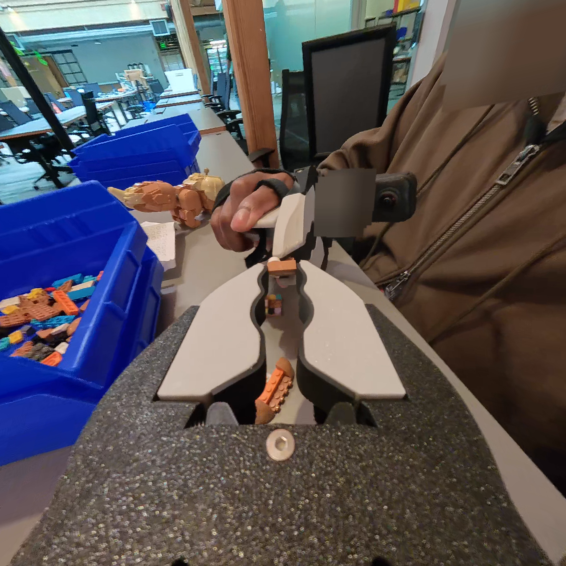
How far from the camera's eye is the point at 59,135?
110.5cm

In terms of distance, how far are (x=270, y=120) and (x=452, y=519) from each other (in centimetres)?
181.2

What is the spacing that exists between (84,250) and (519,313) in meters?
0.461

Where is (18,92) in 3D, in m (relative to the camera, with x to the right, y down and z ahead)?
(-4.913, -3.548, 4.414)

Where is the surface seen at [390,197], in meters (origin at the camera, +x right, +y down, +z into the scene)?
(0.101, -0.081, 0.224)

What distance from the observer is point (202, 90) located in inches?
190.85

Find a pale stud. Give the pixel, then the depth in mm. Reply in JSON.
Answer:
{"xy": [273, 259], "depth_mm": 139}

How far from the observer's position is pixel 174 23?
4799 millimetres

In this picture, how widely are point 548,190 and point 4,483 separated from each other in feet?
1.635

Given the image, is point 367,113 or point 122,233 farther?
point 367,113

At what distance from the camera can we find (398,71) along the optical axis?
391.6cm

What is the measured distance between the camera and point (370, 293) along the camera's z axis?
0.300 m

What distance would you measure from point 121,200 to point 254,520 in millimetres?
447

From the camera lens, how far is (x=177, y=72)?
196.15 inches

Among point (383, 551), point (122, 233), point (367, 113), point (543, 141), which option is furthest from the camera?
point (367, 113)

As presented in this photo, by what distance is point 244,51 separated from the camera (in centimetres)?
126.1

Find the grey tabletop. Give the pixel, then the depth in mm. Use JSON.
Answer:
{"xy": [208, 269], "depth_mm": 368}

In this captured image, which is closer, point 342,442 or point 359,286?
point 342,442

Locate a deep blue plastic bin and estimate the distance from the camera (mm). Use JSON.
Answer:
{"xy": [116, 312], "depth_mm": 193}

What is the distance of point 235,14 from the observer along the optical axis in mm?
1171
